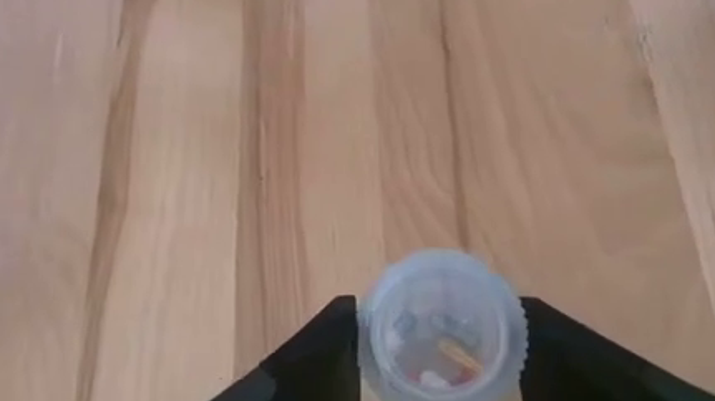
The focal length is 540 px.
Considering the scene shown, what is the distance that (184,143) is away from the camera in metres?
0.187

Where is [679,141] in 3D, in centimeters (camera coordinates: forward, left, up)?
(16.8, -10.4, 1.9)

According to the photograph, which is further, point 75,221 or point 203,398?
point 75,221

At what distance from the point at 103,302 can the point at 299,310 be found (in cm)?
6.2

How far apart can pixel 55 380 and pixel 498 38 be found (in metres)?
0.180

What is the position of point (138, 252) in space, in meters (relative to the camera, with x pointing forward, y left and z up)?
(0.173, 0.069, -0.017)

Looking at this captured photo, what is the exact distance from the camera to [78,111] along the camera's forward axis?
197 mm

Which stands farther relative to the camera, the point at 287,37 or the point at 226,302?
the point at 287,37

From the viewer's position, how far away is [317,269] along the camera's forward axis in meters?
0.165

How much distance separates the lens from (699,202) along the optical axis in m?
0.160

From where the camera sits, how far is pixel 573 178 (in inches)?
6.59

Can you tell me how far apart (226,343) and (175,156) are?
0.219 ft

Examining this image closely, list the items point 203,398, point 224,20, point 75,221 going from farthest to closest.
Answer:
point 224,20, point 75,221, point 203,398

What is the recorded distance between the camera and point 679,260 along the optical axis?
15.4 cm

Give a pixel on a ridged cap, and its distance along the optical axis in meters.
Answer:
(442, 340), 0.094 meters

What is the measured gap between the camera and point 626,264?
0.155 m

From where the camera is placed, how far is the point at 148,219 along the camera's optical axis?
0.177 metres

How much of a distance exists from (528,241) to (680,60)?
0.282 ft
